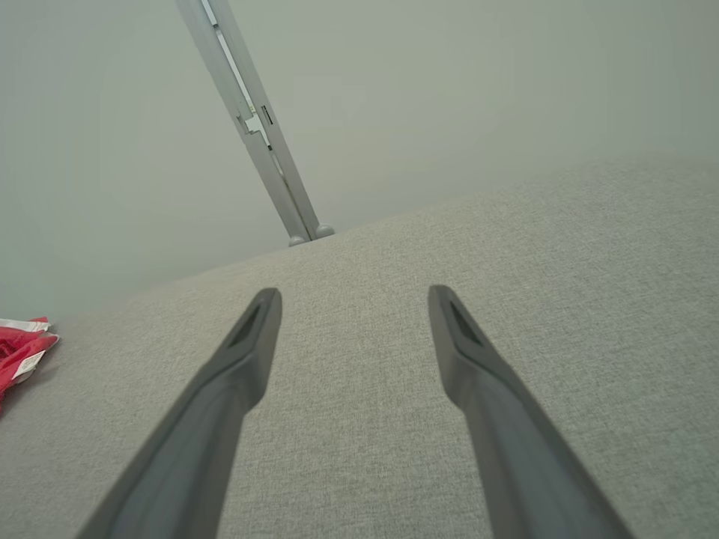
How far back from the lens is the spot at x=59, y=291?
88.2 centimeters
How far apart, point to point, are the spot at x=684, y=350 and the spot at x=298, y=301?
27.2 centimeters
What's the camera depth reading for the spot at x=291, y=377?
26.6 centimeters
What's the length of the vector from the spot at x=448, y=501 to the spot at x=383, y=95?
63.8 centimeters
